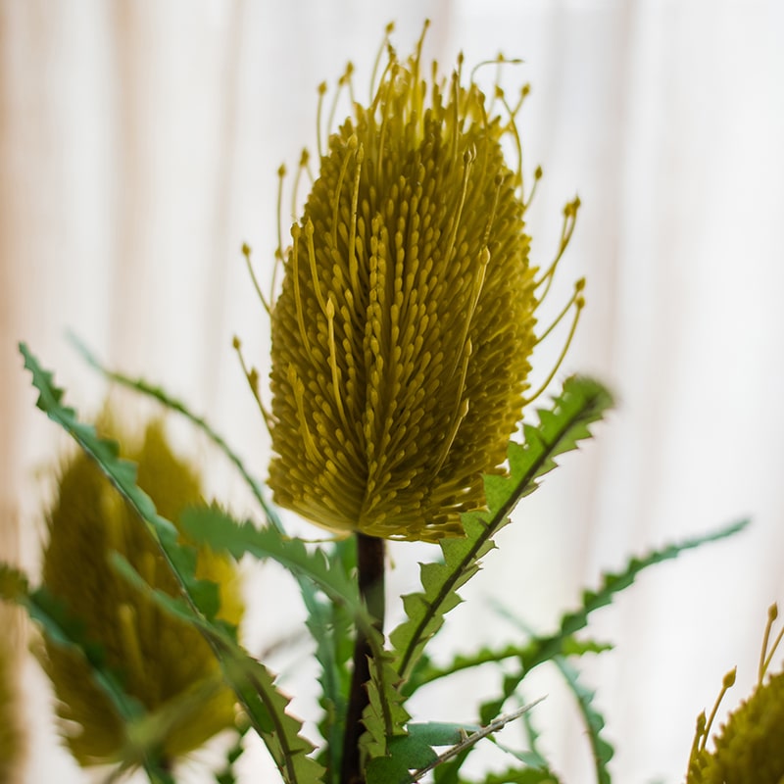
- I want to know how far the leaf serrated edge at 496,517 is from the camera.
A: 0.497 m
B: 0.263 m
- B
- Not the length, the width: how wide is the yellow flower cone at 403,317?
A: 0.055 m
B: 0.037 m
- A
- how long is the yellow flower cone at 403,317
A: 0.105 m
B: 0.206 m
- A
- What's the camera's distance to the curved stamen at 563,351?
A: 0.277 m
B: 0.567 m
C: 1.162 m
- A
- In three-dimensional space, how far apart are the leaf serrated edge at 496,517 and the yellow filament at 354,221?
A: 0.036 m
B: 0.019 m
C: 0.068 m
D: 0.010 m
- C
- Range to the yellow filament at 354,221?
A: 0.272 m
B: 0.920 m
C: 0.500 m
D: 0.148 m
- A
